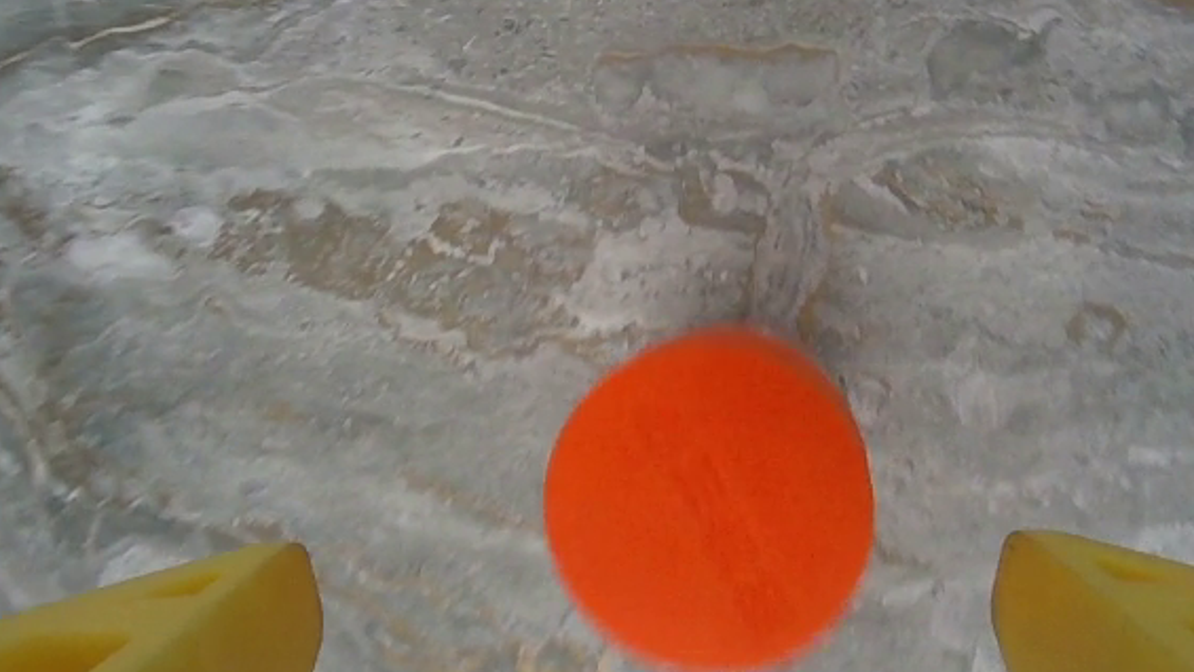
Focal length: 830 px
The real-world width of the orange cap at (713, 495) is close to 0.049 meters.
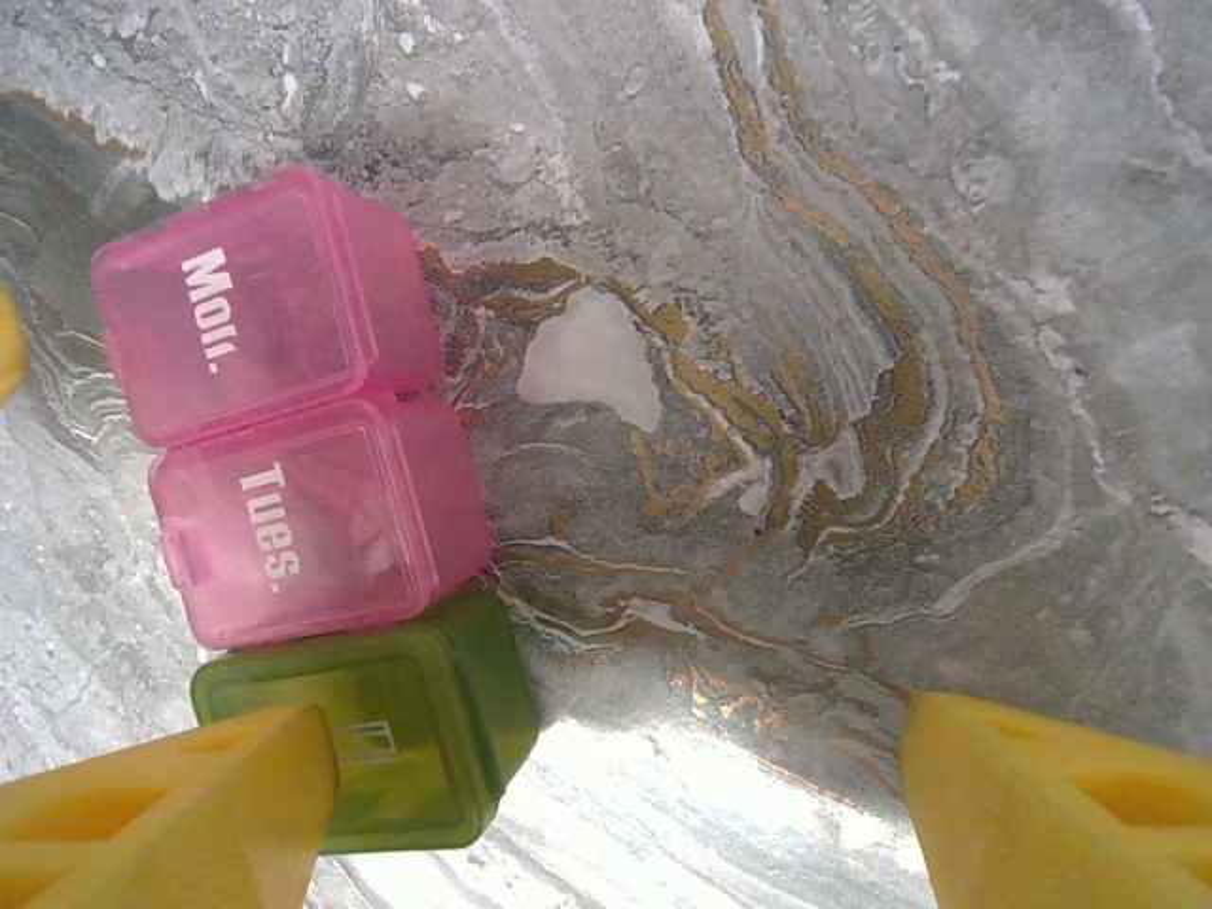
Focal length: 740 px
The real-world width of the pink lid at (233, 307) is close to 0.027 meters.
